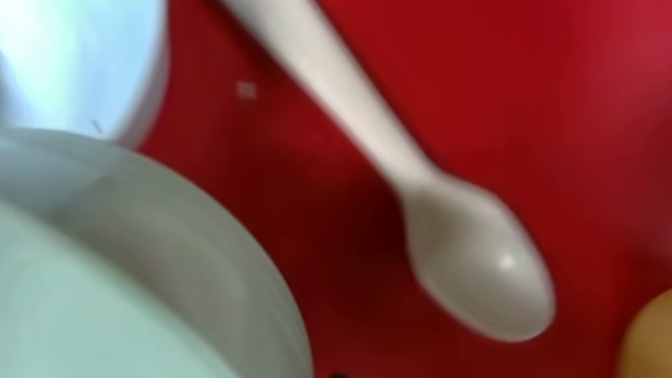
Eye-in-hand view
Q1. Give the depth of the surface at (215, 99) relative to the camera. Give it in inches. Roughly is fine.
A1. 7

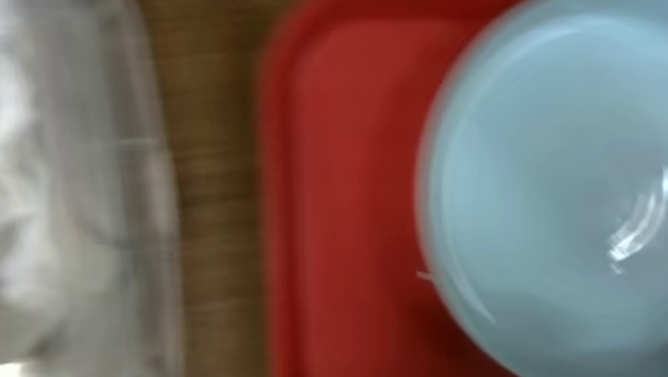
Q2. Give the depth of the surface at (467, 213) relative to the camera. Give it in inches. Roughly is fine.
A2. 10

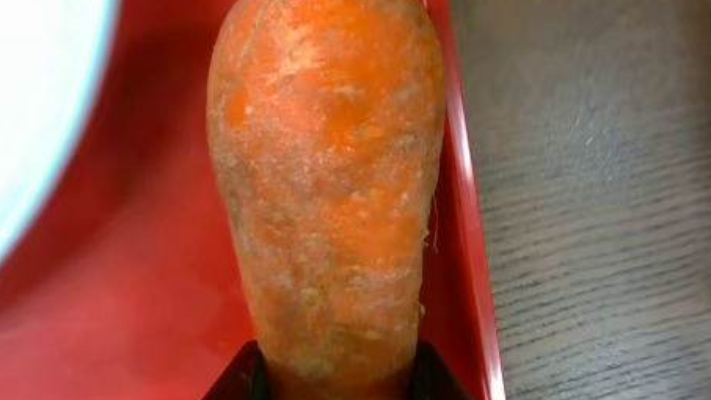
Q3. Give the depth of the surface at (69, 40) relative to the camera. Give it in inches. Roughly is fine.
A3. 4

